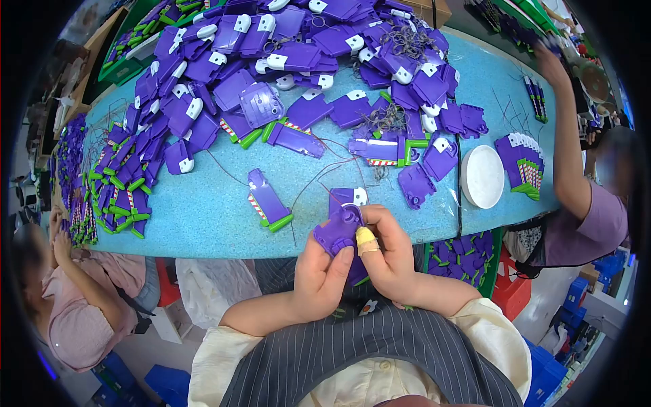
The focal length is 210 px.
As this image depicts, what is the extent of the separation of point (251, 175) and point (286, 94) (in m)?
0.132

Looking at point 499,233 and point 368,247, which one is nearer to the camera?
point 368,247

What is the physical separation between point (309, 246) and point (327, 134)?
0.163 meters

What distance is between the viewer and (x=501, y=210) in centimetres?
31.2

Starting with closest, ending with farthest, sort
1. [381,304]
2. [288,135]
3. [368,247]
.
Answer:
1. [368,247]
2. [381,304]
3. [288,135]

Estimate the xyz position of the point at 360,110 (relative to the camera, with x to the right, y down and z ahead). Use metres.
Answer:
(0.043, -0.127, 0.252)

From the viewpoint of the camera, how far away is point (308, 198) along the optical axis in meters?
0.295

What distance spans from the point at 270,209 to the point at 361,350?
216mm

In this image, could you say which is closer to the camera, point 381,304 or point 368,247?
point 368,247

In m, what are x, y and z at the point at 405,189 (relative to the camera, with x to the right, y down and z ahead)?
(0.118, -0.027, 0.299)

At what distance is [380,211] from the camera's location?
21.4 cm

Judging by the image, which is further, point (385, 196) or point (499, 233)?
point (499, 233)

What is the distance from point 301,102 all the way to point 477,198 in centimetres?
31.7

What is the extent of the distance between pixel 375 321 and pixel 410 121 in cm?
27.8

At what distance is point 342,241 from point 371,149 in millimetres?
138

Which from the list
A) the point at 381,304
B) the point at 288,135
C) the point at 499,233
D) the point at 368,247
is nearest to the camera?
the point at 368,247

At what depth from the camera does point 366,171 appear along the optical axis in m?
0.295

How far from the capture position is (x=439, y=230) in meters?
0.311

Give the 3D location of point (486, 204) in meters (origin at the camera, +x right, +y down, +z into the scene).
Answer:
(0.272, -0.004, 0.281)

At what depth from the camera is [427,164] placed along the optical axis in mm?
292

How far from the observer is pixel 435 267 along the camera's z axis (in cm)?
60.3

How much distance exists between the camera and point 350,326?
20.6 centimetres

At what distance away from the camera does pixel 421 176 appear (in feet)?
0.976
